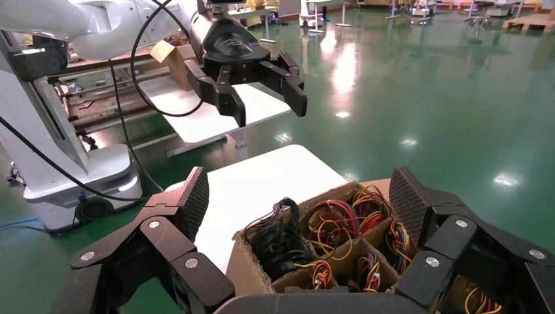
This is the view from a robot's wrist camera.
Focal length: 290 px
Q1. Verify: the point at (x=271, y=271) has smaller depth from the camera than the point at (x=505, y=14). Answer yes or no.
A1. Yes.

Q2. Judging by depth only, is the point at (x=64, y=257) nearer to the viewer than the point at (x=285, y=25)? Answer yes or no.
A2. Yes.

Q3. How much distance separates the camera from the point at (x=275, y=123)?
A3. Looks like 2.72m.

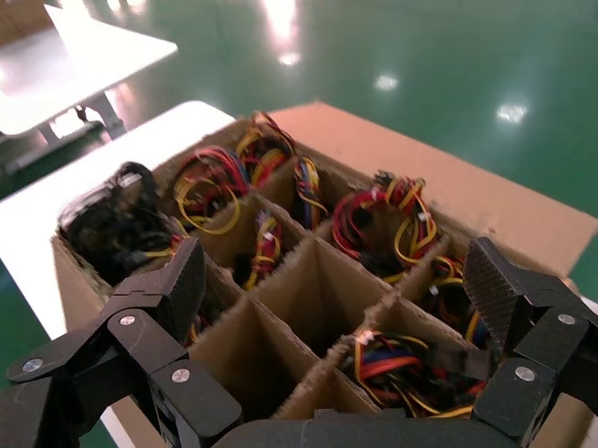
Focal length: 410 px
Q4. Verify: the point at (x=583, y=428) has smaller depth from the camera than the point at (x=456, y=62). Answer yes or no.
A4. Yes.

Q5. Judging by depth only, is the point at (x=473, y=371) nearer to the viewer than the point at (x=553, y=86)? Answer yes or no.
A5. Yes.

Q6. How much distance separates the camera from the point at (x=154, y=303)?
A6. Looks like 0.11m.

